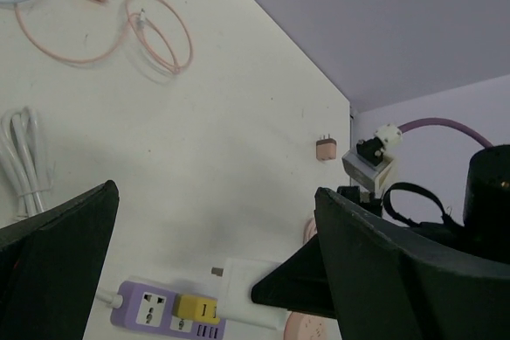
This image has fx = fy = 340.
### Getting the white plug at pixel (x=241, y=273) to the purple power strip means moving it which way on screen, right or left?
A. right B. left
B

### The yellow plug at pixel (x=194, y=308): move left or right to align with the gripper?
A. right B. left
A

